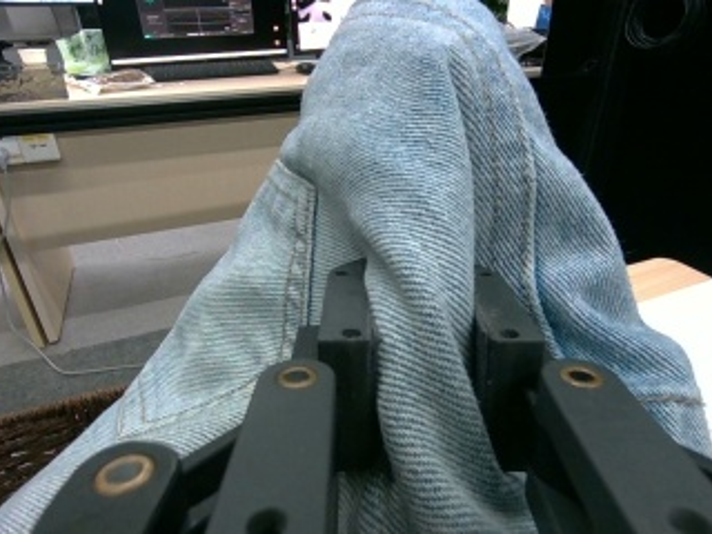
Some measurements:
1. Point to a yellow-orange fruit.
Yellow-orange fruit not visible.
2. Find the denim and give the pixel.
(432, 188)
